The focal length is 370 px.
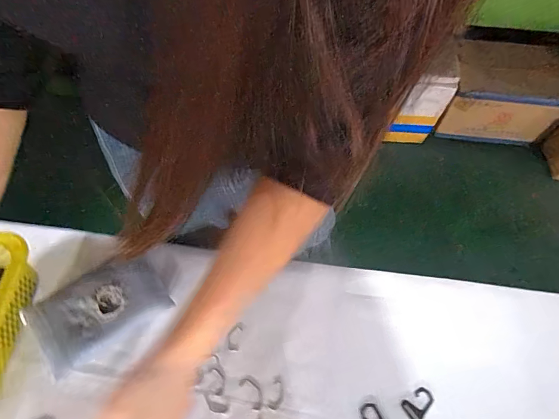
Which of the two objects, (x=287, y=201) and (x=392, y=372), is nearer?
(x=287, y=201)

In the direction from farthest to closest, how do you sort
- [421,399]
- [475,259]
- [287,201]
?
[475,259] > [421,399] > [287,201]

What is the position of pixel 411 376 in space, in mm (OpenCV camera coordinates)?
(175, 221, 485)

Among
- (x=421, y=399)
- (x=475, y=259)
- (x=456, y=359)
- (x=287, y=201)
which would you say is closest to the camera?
(x=287, y=201)

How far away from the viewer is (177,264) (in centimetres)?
53.1

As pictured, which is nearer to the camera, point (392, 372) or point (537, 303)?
point (392, 372)

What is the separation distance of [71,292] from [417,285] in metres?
0.488

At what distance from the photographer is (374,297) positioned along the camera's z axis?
0.530 m

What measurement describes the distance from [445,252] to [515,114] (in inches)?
22.45

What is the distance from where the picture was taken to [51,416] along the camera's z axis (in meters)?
0.444

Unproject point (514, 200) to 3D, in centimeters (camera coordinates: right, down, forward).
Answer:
(83.7, -3.1, 132.5)

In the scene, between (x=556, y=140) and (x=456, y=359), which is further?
(x=556, y=140)

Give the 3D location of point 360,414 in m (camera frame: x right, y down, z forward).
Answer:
(0.102, 0.259, 0.459)

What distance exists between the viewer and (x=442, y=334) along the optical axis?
527mm

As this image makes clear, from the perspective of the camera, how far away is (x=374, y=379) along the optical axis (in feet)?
1.573

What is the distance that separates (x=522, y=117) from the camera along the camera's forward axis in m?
1.365

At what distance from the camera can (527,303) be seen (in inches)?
22.19

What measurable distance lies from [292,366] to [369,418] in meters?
0.113

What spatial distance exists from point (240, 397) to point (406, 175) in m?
1.147

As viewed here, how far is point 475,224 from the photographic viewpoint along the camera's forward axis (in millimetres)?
1291

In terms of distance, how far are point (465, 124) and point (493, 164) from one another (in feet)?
0.645

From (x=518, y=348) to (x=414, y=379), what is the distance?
0.615 ft

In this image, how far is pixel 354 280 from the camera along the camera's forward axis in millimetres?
535
